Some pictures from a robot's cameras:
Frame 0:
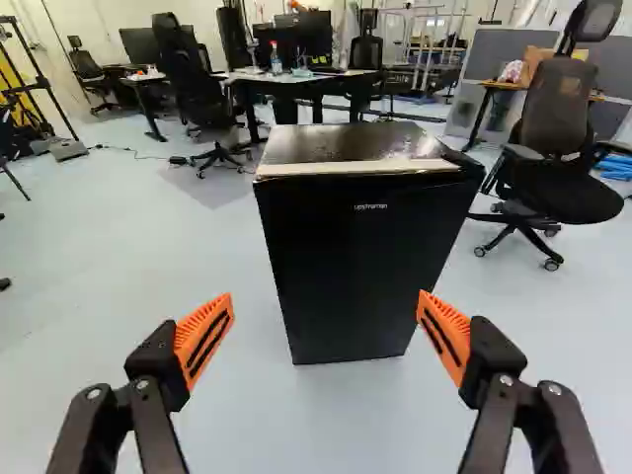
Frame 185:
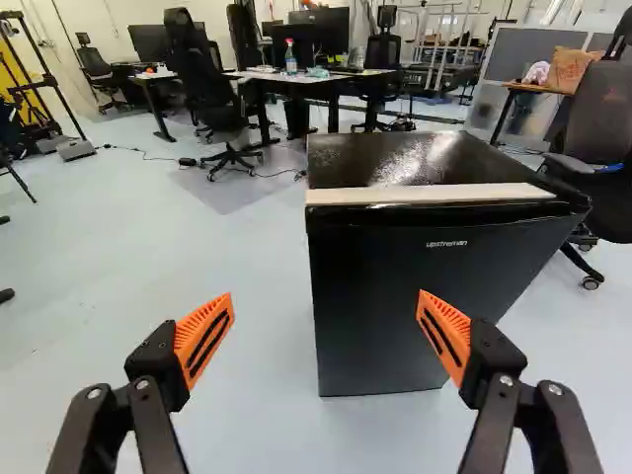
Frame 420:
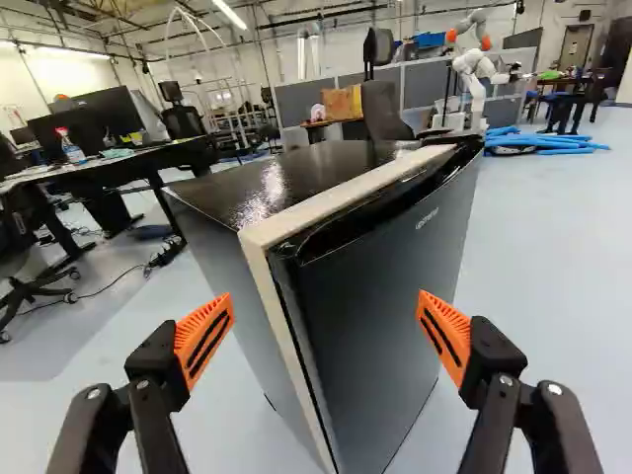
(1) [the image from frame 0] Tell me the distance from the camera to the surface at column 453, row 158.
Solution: around 0.520 m
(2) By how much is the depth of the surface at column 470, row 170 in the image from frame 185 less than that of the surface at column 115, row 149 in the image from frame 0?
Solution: 2.688 m
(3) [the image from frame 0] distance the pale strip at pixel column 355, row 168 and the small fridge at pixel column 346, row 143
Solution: around 0.160 m
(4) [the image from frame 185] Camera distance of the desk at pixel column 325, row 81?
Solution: around 1.659 m
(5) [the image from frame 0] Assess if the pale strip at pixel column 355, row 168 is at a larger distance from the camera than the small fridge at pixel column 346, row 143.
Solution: no
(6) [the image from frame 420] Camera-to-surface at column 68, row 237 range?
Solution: around 2.118 m
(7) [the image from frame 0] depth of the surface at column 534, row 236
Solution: around 1.354 m
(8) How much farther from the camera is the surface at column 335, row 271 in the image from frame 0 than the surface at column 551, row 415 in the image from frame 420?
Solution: 0.522 m
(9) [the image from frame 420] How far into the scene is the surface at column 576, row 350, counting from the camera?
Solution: around 0.852 m
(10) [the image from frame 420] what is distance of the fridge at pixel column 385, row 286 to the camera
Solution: around 0.310 m
